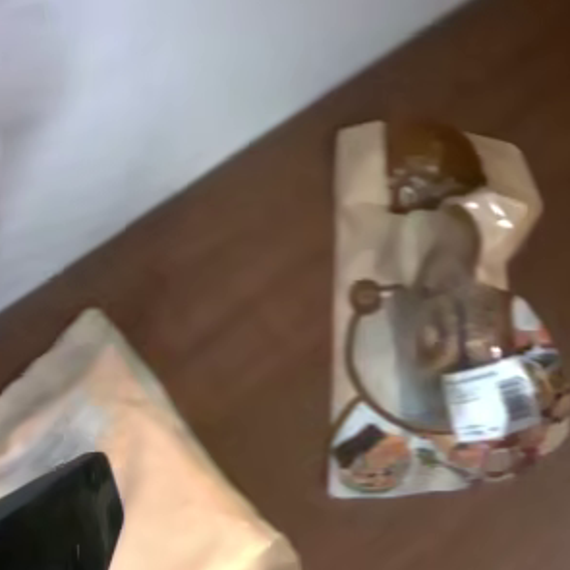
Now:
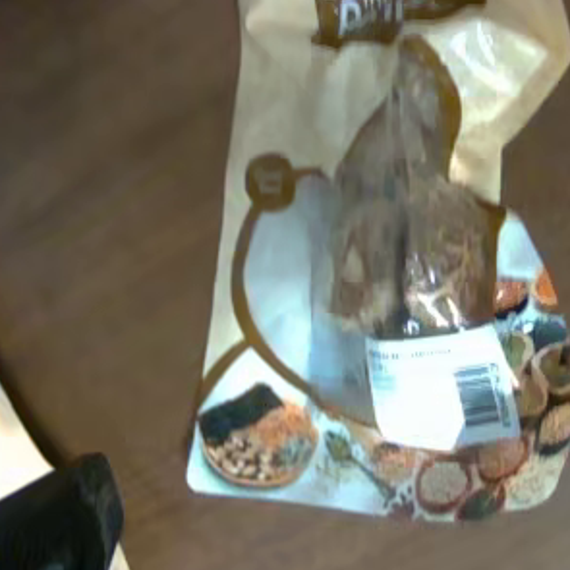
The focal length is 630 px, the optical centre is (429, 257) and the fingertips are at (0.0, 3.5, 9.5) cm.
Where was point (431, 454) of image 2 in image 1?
[489, 444]
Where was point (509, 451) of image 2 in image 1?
[536, 431]
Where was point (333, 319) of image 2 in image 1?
[416, 373]
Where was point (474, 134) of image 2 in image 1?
[491, 254]
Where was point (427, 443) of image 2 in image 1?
[487, 435]
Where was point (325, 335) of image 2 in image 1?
[411, 386]
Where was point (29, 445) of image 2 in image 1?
[224, 481]
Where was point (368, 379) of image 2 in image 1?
[445, 402]
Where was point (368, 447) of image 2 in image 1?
[446, 450]
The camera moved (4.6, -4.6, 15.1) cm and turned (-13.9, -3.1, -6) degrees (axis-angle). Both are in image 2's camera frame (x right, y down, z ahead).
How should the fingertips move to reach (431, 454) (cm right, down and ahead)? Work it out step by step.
In image 1: (489, 444)
Lens distortion: small
With the camera's turn undone = (489, 444) rotated by (13.9, 3.1, 6) degrees = (509, 294)
Parallax in y = 294 - 454 = -160 px
Pixels from centre = 294 - 257 = 37 px
Depth = (focal length × move down - pixels from centre × move ahead) / parallax = (630 × (-4.6) - 37 × 15.1) / (-160) = (-2898 - 558.7) / (-160) = -3456.7 / (-160) = 21.6 cm
Right of the camera = (x - centre x) × depth / focal length = (431 - 429) × 21.6 / 630 = 0.1 cm
Down from the camera = (y - centre y) × depth / focal length = (454 - 257) × 21.6 / 630 = 6.8 cm
Offset = (right, down, depth) - fingertips = (0.1, 6.8, 21.6) - (0.0, 3.5, 9.5) = (0.1, 3.3, 12.1) cm
If I closed now, would that point be between the fingertips? no
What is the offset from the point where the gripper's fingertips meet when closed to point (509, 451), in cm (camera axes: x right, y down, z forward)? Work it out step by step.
In image 1: (536, 431)
Lens distortion: small
With the camera's turn undone = (536, 431) rotated by (13.9, 3.1, 6) degrees = (556, 287)
Parallax in y = 287 - 451 = -164 px
Pixels from centre = 287 - 257 = 30 px
Depth = (focal length × move down - pixels from centre × move ahead) / parallax = (630 × (-4.6) - 30 × 15.1) / (-164) = (-2898 - 453) / (-164) = -3351 / (-164) = 20.4 cm
Right of the camera = (x - centre x) × depth / focal length = (509 - 429) × 20.4 / 630 = 2.6 cm
Down from the camera = (y - centre y) × depth / focal length = (451 - 257) × 20.4 / 630 = 6.3 cm
Offset = (right, down, depth) - fingertips = (2.6, 6.3, 20.4) - (0.0, 3.5, 9.5) = (2.6, 2.8, 10.9) cm
If I closed now, would that point be between the fingertips? no
